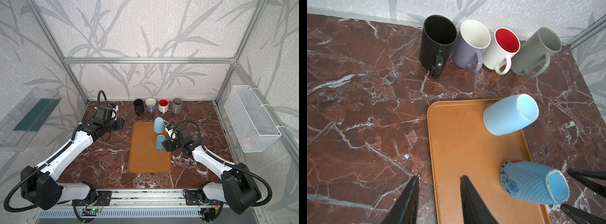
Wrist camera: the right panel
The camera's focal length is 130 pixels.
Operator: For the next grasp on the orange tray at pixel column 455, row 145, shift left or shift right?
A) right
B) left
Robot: A)
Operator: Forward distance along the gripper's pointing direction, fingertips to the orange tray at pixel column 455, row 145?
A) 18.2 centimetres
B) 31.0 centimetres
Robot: A)
